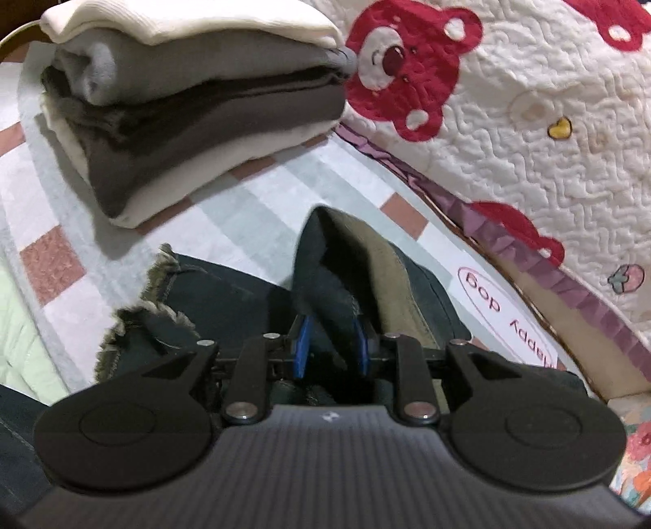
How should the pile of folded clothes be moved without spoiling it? Support it from underneath and keep it level.
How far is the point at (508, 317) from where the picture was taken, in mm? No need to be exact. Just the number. 404
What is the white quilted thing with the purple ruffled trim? It is a piece of quilted bedding decorated with red bears.
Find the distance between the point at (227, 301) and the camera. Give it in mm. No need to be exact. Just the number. 220
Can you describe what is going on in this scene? A black gripper is positioned over a dark garment lying on a checked sheet. Behind it are a stack of folded clothes and a white quilted cover with red bear designs.
